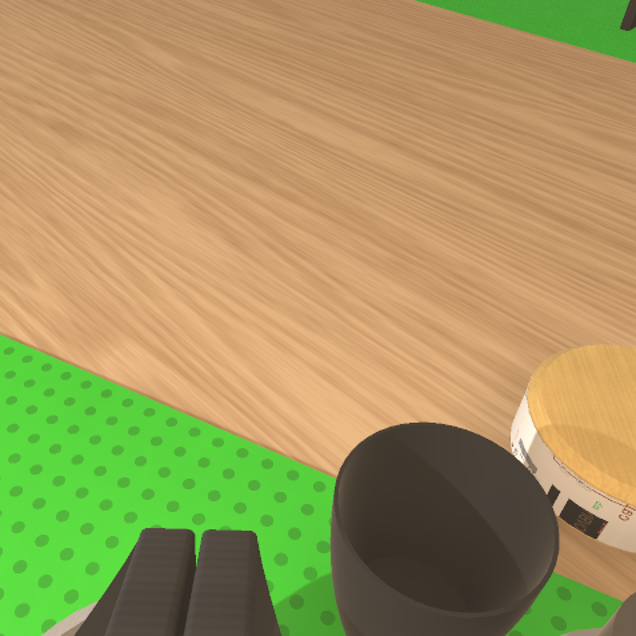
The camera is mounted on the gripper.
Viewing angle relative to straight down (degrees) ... 49
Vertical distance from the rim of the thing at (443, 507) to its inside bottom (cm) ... 6.5
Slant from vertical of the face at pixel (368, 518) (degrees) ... 9
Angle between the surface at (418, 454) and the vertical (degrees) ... 3
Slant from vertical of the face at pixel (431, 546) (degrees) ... 12
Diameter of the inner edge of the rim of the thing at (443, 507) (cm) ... 5.8
